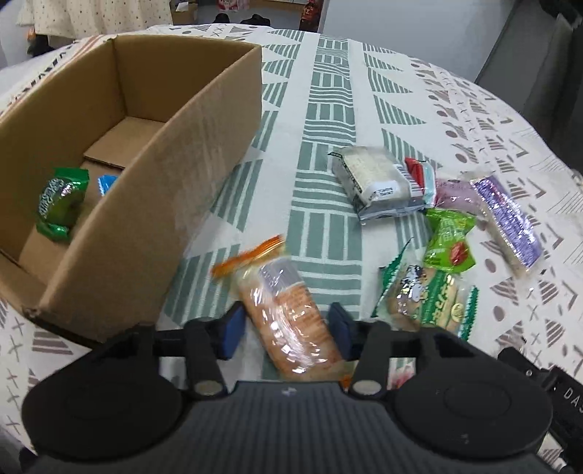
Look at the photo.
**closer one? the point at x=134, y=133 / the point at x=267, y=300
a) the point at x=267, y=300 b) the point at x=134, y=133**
a) the point at x=267, y=300

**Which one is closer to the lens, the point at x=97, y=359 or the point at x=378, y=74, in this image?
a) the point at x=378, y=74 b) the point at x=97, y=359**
b) the point at x=97, y=359

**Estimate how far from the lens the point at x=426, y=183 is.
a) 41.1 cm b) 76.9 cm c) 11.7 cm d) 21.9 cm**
d) 21.9 cm

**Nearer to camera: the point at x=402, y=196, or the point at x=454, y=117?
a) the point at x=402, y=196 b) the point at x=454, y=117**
a) the point at x=402, y=196

